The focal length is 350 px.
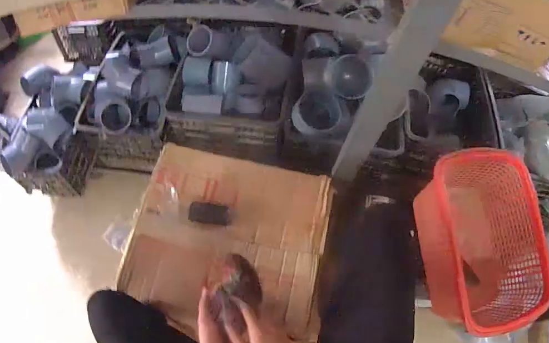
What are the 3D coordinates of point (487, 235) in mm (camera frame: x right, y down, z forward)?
(582, 171, 805)

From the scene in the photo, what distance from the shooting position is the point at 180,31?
1042 mm

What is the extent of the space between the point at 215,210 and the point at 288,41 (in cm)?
54.7

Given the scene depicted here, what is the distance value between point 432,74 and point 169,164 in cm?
97.4

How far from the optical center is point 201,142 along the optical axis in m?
1.001

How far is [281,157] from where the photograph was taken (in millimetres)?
943

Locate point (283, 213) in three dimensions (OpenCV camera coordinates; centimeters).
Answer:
(2.3, 10.9, 89.3)

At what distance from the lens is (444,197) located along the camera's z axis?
0.732 metres

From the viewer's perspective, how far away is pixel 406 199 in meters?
1.036

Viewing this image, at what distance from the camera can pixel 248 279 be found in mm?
606

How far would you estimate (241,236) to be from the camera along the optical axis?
34.11 inches

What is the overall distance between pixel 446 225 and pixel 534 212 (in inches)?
11.02

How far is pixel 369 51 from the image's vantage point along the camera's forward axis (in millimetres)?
947

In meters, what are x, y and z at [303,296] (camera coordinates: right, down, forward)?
(0.064, 0.299, 0.785)

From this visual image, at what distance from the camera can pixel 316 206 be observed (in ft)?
2.876
